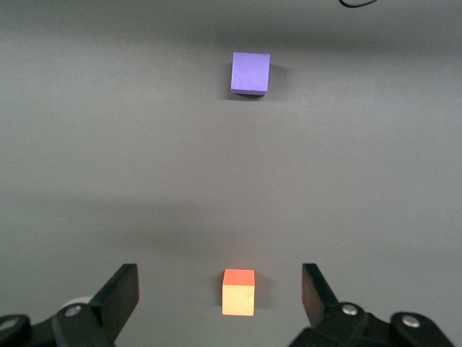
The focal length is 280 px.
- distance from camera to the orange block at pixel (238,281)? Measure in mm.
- Looks like 538 millimetres.
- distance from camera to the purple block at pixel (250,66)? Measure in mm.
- Looks like 462 millimetres.
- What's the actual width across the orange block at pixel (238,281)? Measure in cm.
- Probably around 5.8 centimetres.
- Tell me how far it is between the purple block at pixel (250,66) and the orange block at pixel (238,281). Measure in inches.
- Looks like 15.5 inches.
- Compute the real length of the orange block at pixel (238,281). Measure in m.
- 0.082 metres or so.
